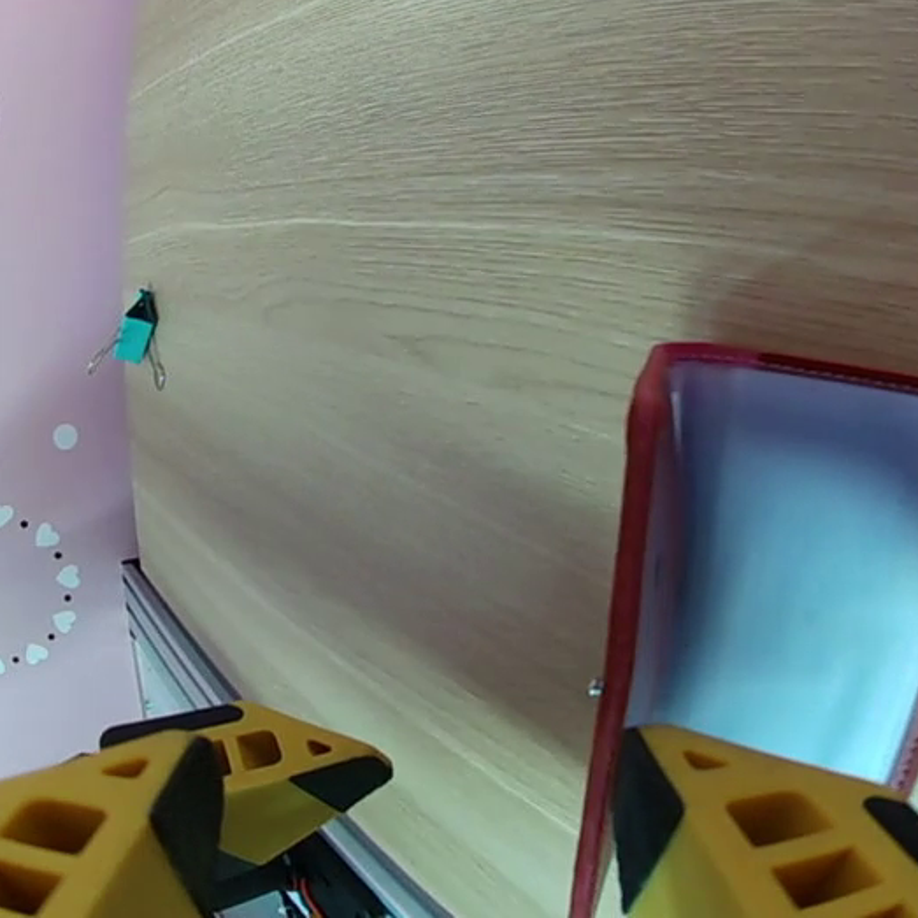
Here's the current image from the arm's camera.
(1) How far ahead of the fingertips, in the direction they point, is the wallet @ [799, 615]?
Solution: 4.2 centimeters
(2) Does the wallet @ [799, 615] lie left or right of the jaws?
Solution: right
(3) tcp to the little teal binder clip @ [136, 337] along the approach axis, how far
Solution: 36.4 centimeters
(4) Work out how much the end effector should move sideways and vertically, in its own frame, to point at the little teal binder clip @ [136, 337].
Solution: 17.6 centimeters left and 8.6 centimeters down
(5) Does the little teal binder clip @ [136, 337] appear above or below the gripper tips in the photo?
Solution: above
